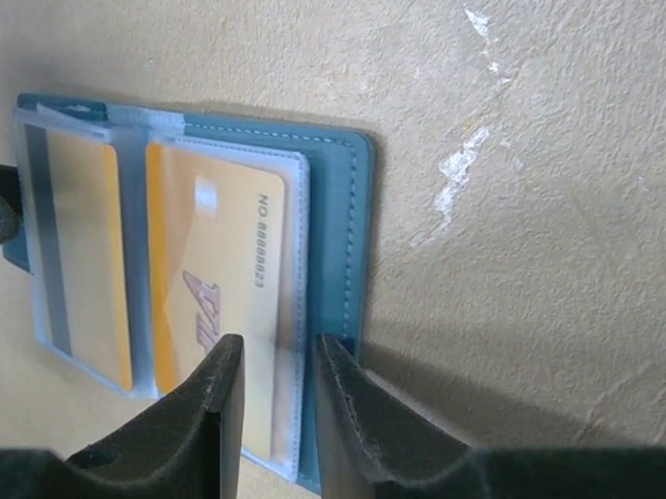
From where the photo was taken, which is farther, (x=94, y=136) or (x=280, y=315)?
(x=94, y=136)

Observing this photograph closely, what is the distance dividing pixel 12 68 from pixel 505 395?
0.212m

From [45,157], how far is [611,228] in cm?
17.3

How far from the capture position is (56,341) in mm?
222

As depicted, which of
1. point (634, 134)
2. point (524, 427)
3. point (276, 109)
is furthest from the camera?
point (276, 109)

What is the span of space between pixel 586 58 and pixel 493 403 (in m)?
0.071

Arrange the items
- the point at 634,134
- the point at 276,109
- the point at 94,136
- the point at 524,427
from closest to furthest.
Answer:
the point at 634,134 < the point at 524,427 < the point at 276,109 < the point at 94,136

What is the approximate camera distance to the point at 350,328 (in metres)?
0.147

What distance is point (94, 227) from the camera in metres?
0.188

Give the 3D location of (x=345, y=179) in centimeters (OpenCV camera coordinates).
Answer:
(0.2, -1.6, 13.8)

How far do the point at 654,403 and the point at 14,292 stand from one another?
0.864 feet

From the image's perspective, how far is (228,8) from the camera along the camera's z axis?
151 millimetres

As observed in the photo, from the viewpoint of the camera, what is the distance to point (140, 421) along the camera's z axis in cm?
8.7

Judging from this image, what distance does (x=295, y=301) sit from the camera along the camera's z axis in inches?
5.86

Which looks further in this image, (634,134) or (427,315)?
(427,315)

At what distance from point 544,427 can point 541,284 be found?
3.1 cm

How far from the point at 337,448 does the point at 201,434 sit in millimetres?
22

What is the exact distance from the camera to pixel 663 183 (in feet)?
0.339

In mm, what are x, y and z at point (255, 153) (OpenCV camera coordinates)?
(-19, -23, 145)

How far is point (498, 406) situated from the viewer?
13.0 centimetres

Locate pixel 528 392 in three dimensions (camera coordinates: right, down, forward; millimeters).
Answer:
(41, 30, 126)

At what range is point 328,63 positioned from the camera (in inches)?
5.39

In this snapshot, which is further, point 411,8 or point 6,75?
point 6,75
